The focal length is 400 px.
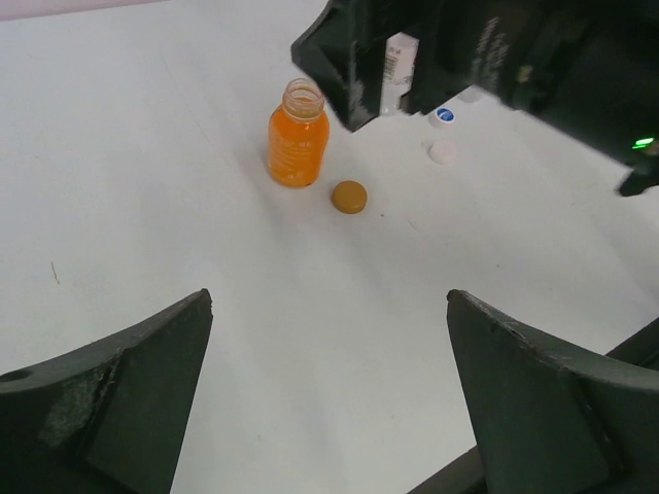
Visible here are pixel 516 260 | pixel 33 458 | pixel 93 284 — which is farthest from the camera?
pixel 516 260

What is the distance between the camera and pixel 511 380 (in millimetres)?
96

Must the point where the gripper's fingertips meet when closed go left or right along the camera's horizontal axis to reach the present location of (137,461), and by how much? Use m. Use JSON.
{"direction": "left", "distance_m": 0.044}

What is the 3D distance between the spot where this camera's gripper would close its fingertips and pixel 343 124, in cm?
12.3

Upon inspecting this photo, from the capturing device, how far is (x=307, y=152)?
0.42 meters

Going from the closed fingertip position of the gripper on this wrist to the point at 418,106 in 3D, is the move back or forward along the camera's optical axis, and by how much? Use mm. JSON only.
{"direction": "forward", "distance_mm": 69}

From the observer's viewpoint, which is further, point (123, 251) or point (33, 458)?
point (123, 251)

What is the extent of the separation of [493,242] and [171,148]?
0.40 metres

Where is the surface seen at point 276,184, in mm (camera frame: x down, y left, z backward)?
(-76, 65, -466)

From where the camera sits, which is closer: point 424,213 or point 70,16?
point 424,213

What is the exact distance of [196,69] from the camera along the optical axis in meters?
0.53

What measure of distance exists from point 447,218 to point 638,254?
25.7cm

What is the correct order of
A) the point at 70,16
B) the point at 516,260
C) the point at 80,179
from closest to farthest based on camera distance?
the point at 80,179, the point at 516,260, the point at 70,16

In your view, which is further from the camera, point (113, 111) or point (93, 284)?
point (113, 111)

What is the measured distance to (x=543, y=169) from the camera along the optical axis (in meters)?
0.55

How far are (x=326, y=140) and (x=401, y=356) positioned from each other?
23.5cm

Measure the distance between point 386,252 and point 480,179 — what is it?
0.18 m

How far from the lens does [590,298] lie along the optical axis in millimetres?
463

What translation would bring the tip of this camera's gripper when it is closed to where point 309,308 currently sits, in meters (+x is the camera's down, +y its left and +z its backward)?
(0.040, 0.022, -0.253)

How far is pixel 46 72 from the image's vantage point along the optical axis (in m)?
0.49

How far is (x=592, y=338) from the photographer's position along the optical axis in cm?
44.0

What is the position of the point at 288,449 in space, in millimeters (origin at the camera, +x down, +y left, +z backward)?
(169, 38, -340)

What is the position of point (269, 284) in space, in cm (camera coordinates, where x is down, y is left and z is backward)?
(3.5, 6.4, -40.7)

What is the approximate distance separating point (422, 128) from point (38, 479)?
1.799ft

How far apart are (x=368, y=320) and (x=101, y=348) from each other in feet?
1.09

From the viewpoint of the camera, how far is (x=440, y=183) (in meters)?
0.51

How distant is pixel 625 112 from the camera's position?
15.3cm
